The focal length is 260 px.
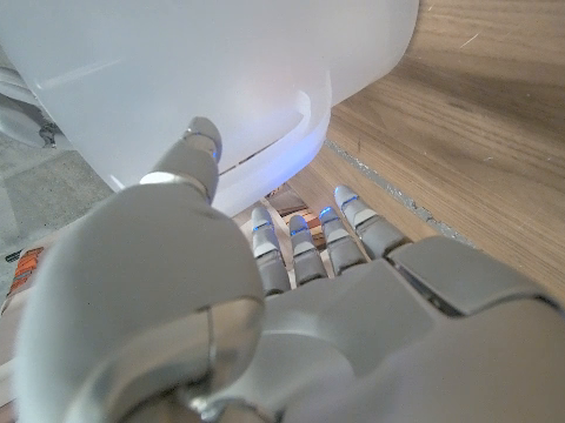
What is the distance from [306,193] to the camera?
27.30 inches

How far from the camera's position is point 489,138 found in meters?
0.204

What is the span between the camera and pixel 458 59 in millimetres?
202

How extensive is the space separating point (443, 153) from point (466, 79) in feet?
0.222

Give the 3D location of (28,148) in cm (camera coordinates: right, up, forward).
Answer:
(-73.2, 16.7, 83.9)

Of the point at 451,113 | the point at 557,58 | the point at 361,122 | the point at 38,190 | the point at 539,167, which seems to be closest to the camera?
the point at 557,58

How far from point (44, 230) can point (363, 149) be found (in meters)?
1.097

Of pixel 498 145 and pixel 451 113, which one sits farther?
pixel 451 113

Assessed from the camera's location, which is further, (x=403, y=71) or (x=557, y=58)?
(x=403, y=71)

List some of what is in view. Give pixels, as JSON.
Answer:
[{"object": "pitcher wall", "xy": [204, 71]}]

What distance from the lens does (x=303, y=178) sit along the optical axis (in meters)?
0.662

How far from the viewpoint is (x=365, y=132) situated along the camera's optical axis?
0.351m

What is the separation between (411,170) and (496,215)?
0.099 meters

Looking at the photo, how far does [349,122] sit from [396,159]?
3.67 inches

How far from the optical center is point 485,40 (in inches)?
7.07

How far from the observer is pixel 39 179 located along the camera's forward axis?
0.886 m

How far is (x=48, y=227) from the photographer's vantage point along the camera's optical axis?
96.2 centimetres

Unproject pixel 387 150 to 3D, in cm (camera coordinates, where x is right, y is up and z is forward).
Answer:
(13.5, 7.1, 32.6)
